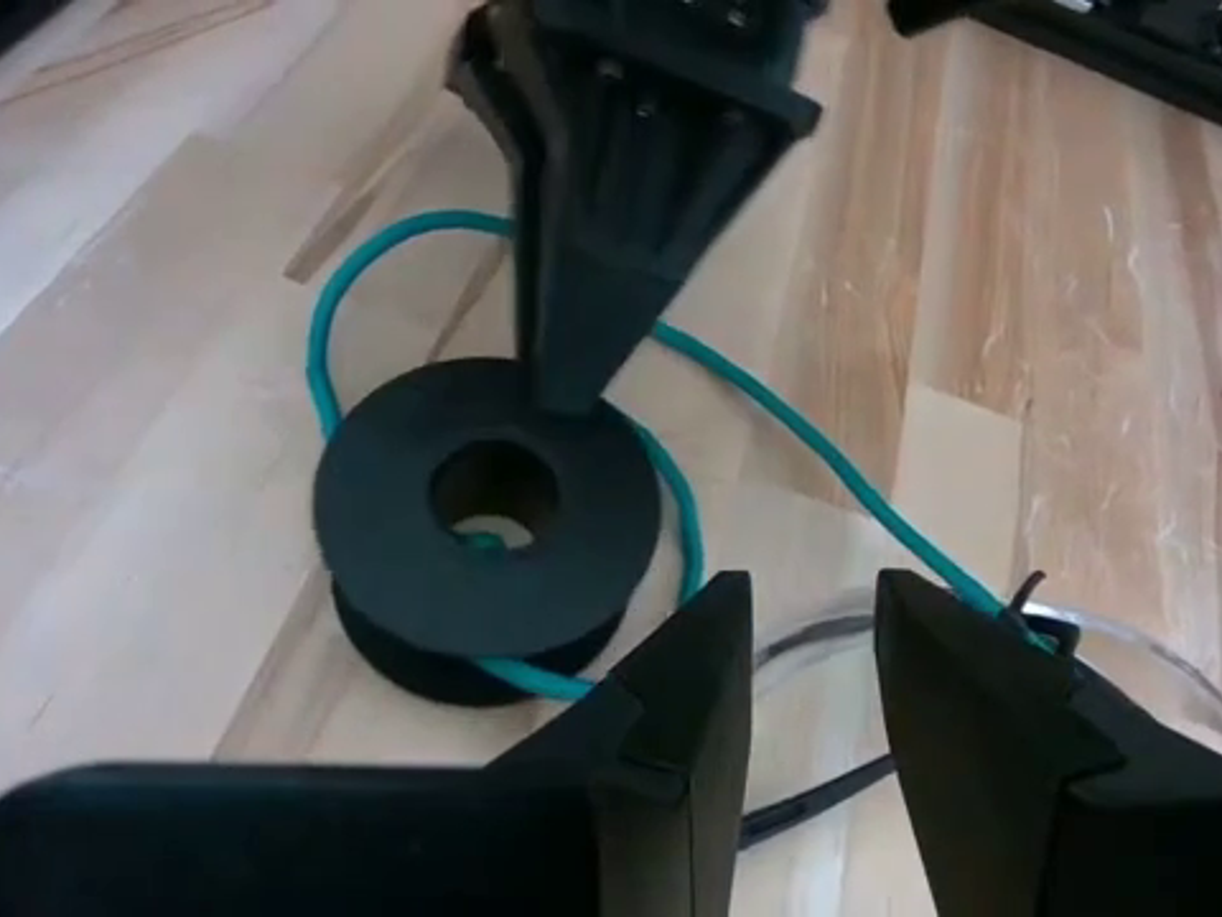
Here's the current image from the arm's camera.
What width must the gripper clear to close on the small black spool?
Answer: About 6.6 centimetres
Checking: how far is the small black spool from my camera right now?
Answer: About 16.6 centimetres
